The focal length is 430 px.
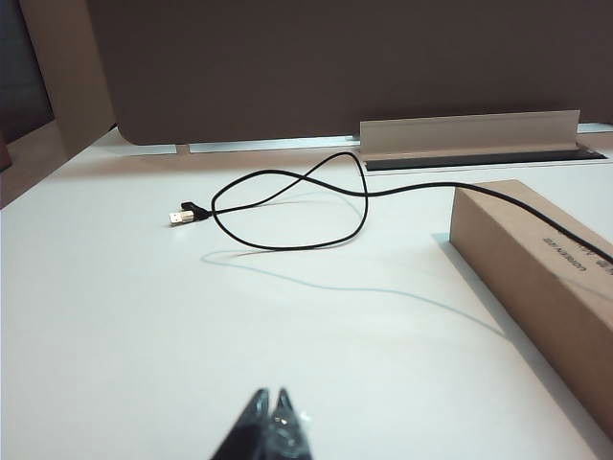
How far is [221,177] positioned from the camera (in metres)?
0.682

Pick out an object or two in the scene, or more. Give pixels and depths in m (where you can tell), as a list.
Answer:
- cardboard box (545,267): 0.307 m
- charging cable (258,204)

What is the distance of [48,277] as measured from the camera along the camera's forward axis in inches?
17.51

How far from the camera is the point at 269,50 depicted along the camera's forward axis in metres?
0.711

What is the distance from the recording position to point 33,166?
10.476 ft

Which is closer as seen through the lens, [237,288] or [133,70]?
[237,288]

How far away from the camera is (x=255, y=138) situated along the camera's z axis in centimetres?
78.8

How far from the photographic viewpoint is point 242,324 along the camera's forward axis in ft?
1.200

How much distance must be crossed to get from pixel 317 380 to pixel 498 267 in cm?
18.5

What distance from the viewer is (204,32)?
0.693 m

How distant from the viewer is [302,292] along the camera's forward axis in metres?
0.402

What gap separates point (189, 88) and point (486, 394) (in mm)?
656

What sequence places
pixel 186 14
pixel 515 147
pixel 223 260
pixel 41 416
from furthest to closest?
pixel 515 147 → pixel 186 14 → pixel 223 260 → pixel 41 416

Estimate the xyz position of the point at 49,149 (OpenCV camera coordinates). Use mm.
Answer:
(-2177, -674, 3585)

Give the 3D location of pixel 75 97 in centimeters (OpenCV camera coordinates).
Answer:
(-128.5, -71.8, 234.5)

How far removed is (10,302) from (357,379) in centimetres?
33.4

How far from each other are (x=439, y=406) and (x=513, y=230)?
15.8cm

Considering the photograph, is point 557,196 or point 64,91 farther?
point 64,91
